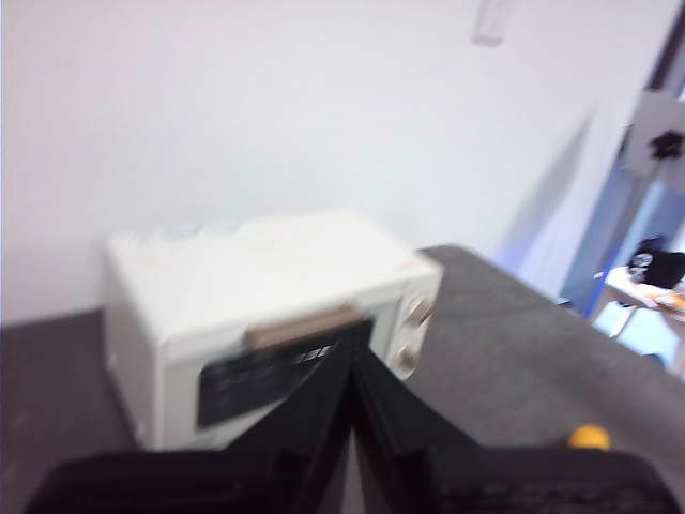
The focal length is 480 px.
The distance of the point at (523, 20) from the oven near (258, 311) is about 90.1 centimeters.
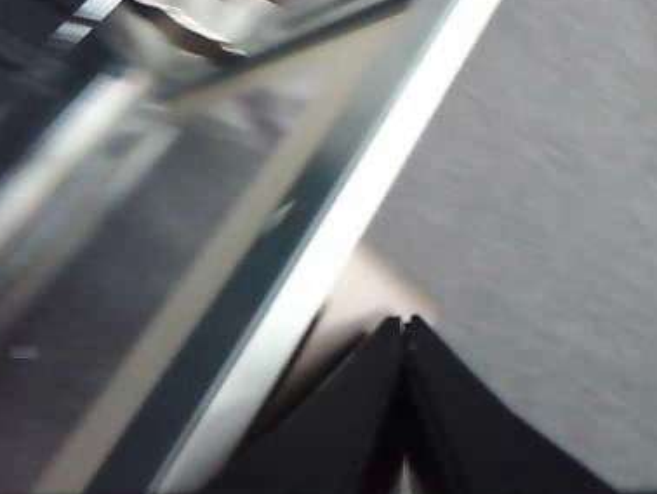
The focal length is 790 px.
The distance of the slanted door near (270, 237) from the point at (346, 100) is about 3.4 centimeters.
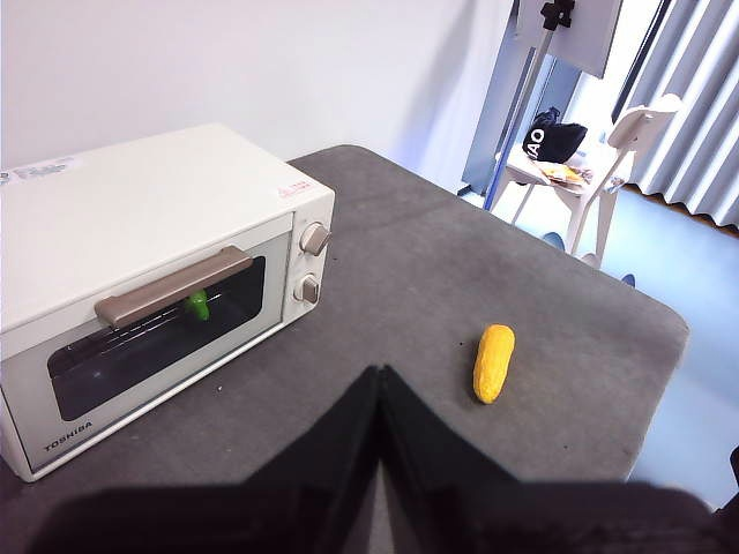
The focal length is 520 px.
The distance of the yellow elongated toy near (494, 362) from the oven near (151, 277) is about 42.0 centimeters.
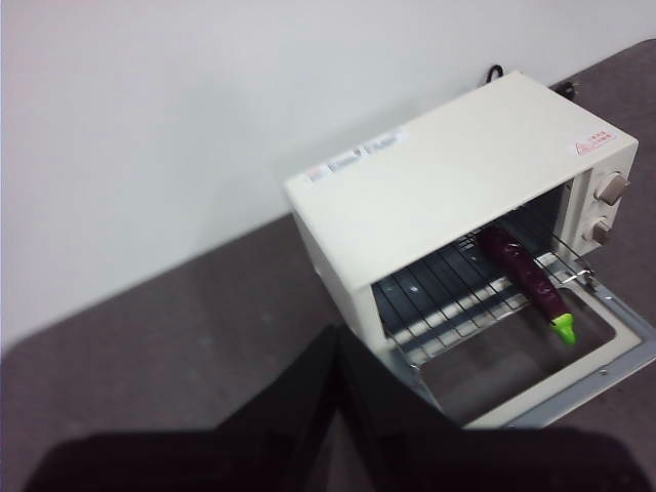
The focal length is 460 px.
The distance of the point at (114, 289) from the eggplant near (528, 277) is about 66.6 centimeters.
